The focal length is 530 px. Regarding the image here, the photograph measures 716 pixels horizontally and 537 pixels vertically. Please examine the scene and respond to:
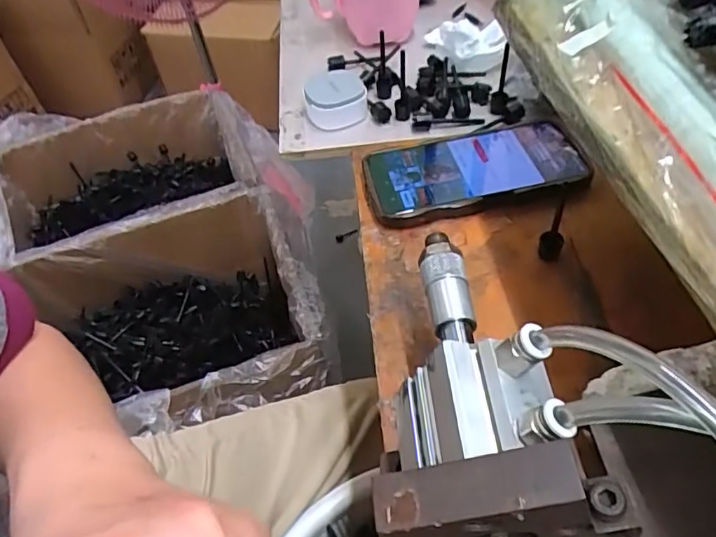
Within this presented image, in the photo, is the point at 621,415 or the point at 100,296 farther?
the point at 100,296

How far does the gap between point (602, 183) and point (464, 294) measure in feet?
0.63

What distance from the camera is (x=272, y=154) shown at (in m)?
1.10

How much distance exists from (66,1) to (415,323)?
1.53 m

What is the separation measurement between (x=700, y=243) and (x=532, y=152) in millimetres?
239

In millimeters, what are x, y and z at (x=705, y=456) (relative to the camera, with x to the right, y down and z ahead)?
(138, 75, 212)

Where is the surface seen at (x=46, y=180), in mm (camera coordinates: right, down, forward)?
(-610, -172, 1044)

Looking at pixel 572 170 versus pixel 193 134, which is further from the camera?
pixel 193 134

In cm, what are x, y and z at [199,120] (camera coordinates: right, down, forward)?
(-31.3, -29.2, 105.0)

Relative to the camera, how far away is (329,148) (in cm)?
46.3

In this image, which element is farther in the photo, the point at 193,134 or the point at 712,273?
the point at 193,134

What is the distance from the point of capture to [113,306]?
33.71 inches

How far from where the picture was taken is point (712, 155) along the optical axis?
19.9cm

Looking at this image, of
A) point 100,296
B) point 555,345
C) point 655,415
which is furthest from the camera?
point 100,296

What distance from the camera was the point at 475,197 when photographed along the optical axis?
39.2 cm

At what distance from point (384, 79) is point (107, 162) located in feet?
2.42

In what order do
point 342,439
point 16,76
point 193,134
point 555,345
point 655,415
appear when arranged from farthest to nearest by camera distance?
point 16,76 > point 193,134 > point 342,439 > point 555,345 > point 655,415

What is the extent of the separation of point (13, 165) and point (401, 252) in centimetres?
96.2

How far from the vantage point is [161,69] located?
5.452ft

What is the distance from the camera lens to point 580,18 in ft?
0.93

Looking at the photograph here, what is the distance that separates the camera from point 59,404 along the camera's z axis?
0.25 m

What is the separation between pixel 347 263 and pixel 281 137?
868mm

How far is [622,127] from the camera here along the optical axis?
0.765ft
